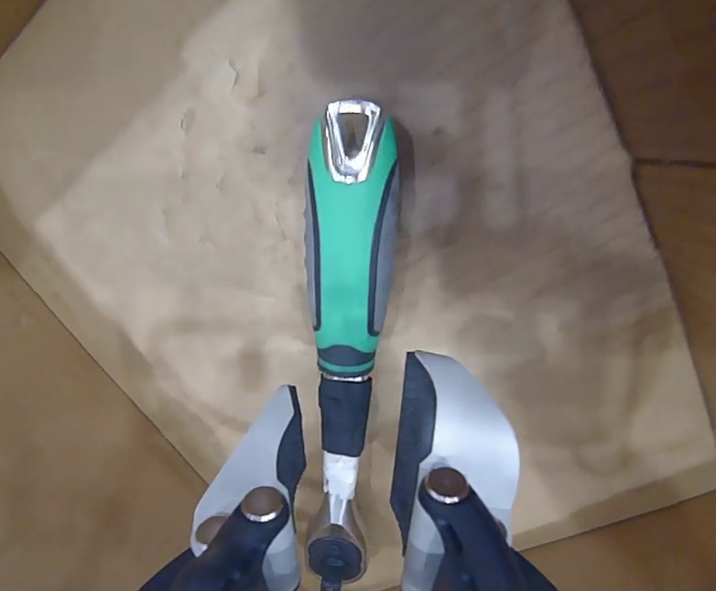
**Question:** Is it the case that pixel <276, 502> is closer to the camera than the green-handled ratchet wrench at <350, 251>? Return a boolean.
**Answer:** True

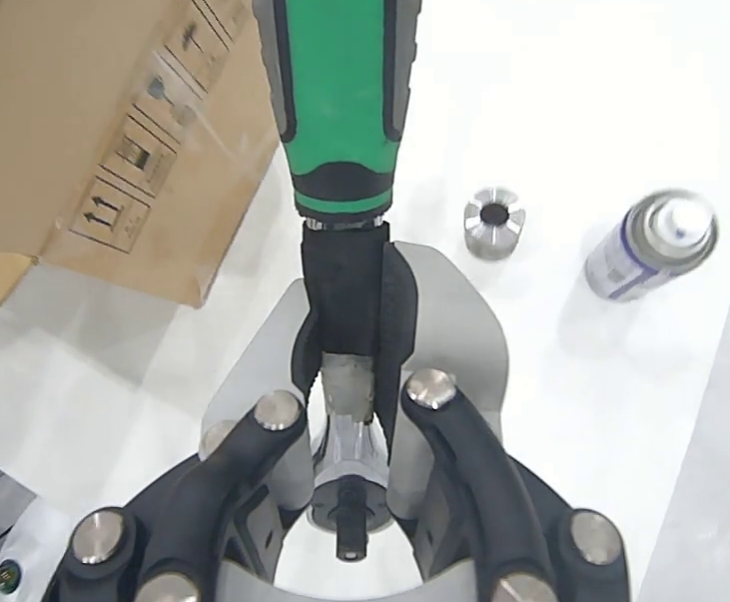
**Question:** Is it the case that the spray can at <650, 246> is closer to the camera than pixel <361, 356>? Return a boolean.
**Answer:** False

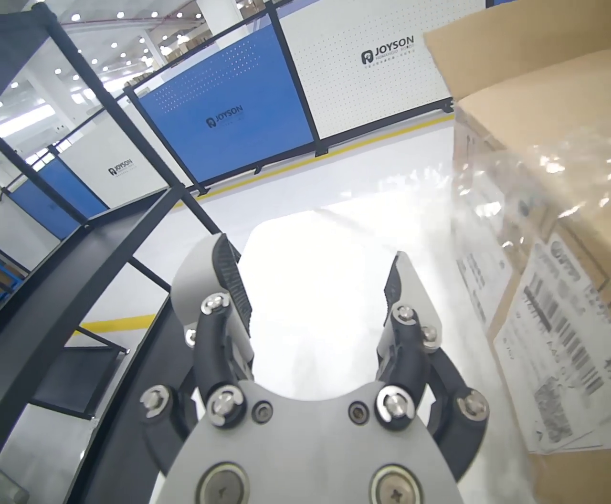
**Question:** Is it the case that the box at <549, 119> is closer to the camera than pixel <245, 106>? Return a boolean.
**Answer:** True

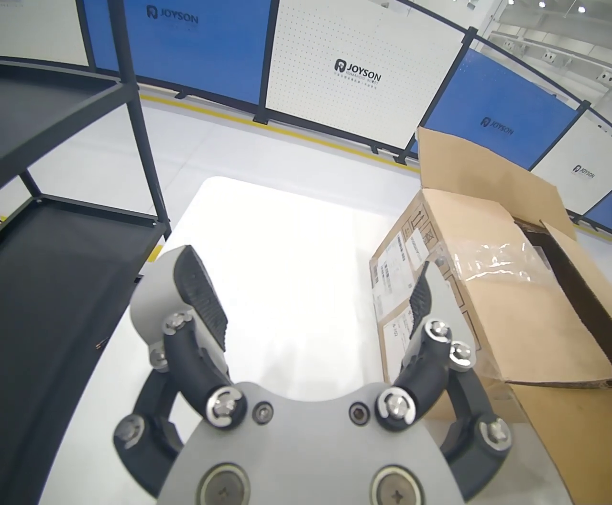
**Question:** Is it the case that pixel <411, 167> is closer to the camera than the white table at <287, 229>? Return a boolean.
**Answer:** False

